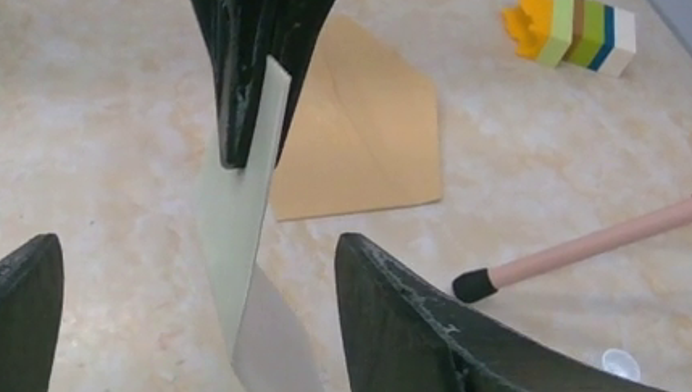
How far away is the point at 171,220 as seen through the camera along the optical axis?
1.541 ft

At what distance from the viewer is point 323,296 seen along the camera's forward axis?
46.6cm

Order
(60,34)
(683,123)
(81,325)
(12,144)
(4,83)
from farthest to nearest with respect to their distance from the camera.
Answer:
(683,123)
(60,34)
(4,83)
(12,144)
(81,325)

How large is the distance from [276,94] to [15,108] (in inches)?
16.10

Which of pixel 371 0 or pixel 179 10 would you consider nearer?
pixel 179 10

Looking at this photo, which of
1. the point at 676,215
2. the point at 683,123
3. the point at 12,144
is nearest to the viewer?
the point at 676,215

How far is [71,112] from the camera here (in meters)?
0.503

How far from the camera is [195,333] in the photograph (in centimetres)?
42.5

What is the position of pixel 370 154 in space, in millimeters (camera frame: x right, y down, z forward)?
(17, -33, 555)

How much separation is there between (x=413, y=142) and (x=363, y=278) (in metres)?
0.450

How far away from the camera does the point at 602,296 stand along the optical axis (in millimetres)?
529

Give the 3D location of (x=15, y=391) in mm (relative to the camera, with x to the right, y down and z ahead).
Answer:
(-52, 31, 105)

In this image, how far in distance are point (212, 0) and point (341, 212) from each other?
0.348m

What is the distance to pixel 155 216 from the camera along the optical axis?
0.467 metres

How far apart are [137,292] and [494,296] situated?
241 mm

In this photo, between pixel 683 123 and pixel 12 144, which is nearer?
pixel 12 144

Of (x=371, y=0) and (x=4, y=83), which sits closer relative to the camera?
(x=4, y=83)

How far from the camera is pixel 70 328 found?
0.403 m

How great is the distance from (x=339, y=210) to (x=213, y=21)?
347mm

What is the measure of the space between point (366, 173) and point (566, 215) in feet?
0.511

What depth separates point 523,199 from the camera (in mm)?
567

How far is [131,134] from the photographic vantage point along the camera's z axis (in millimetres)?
505

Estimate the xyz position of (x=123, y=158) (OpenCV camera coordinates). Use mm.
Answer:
(-162, -27, 490)
